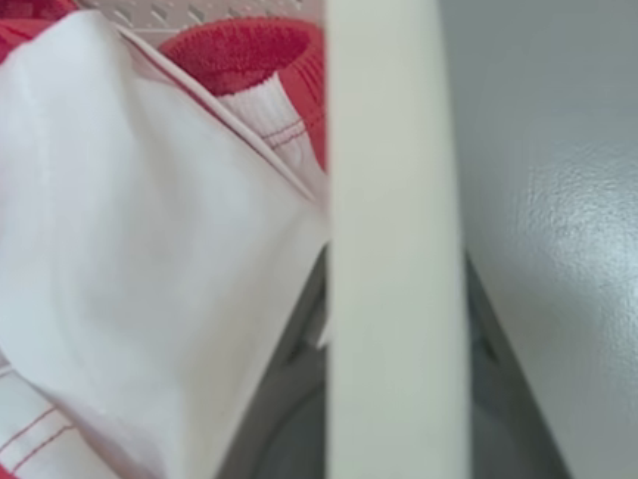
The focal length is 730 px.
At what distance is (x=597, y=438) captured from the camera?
19.6 cm

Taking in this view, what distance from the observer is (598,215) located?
19.8cm

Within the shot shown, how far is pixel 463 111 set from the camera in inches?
8.24

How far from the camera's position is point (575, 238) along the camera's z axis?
199 millimetres

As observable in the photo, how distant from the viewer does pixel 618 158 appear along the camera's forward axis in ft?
0.645

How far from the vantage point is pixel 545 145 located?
20.2 centimetres

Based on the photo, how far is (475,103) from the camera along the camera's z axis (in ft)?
0.683

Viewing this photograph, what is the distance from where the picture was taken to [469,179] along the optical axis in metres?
0.208
